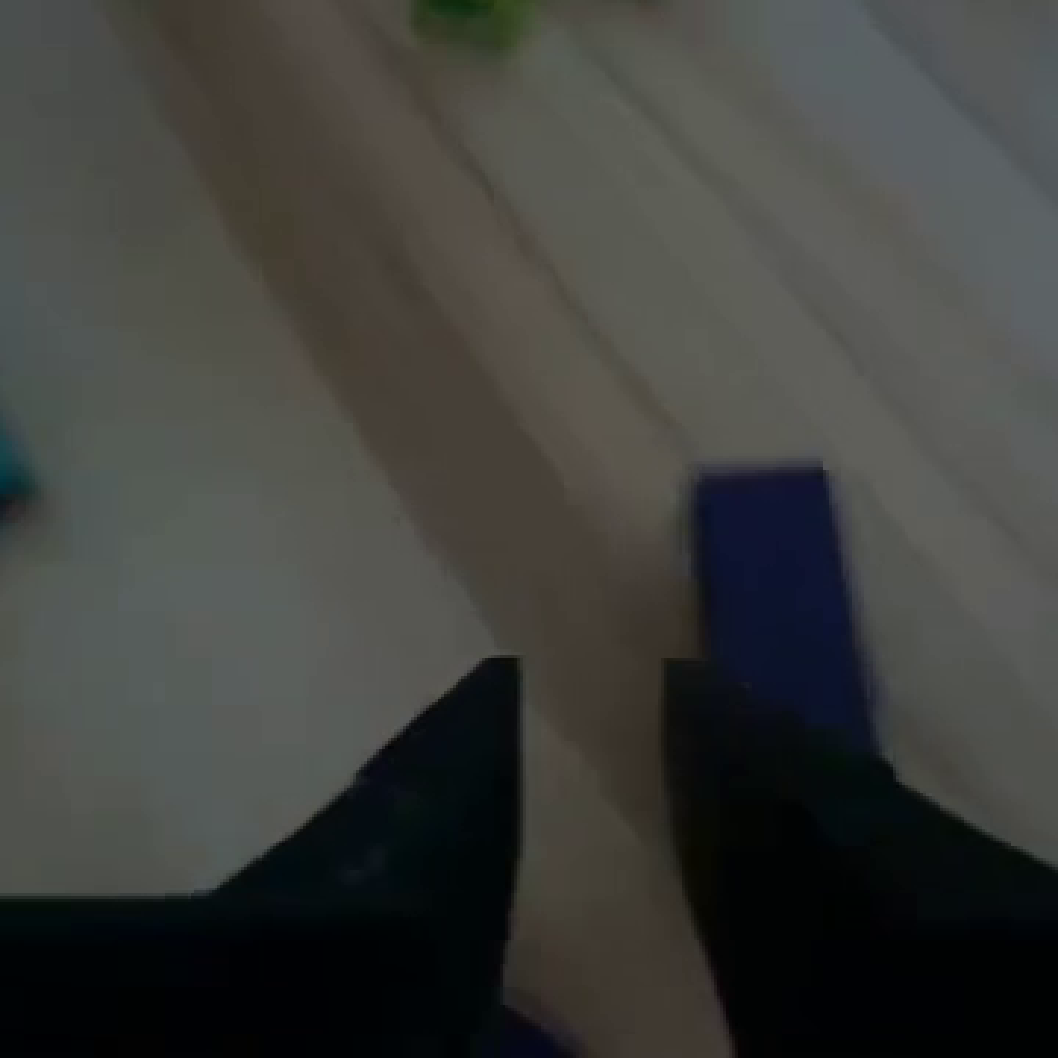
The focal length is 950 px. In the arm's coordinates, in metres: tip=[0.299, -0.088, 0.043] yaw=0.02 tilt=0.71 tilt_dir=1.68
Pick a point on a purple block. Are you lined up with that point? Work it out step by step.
Purple block: at (774, 589)
Where the gripper would land if lowered vertically: (592, 755)
Offset right in the picture ≈ 0.031 m
Offset up in the picture ≈ 0.025 m
Picture right, in the arm's axes = (cos(yaw), sin(yaw)) = (cos(0.02), sin(0.02)) = (1.000, 0.020)
Picture up, in the arm's axes = (-sin(yaw), cos(yaw)) = (-0.020, 1.000)
Move = offset right × picture right + offset up × picture up = 0.031 × (1.000, 0.020) + 0.025 × (-0.020, 1.000) = (0.030, 0.026) m
Target = tip + move = (0.299, -0.088) + (0.030, 0.026) = (0.329, -0.062) m
Distance to move = √(0.030² + 0.026²) = 0.040 m
Lined up (within 0.02 m)? 0.040 ≥ 0.02, so no
